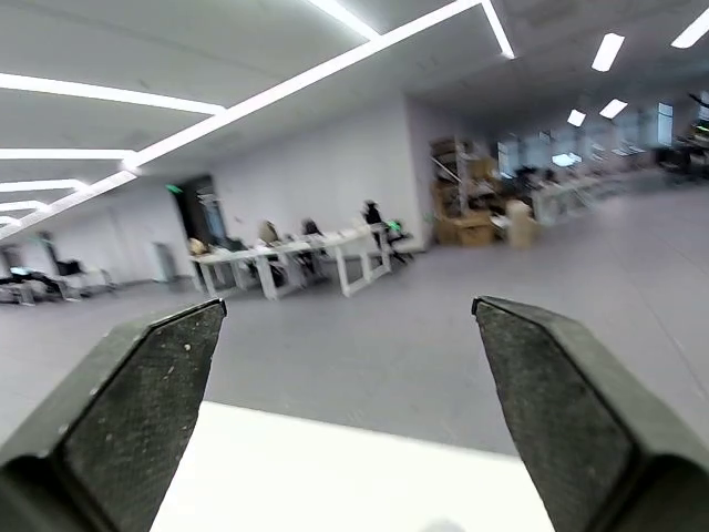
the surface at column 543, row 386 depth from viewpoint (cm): 7
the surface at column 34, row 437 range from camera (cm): 5
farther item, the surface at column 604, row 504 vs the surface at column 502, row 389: surface at column 502, row 389
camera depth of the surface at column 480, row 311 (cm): 9
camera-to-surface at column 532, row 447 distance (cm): 7
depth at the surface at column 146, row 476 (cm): 7
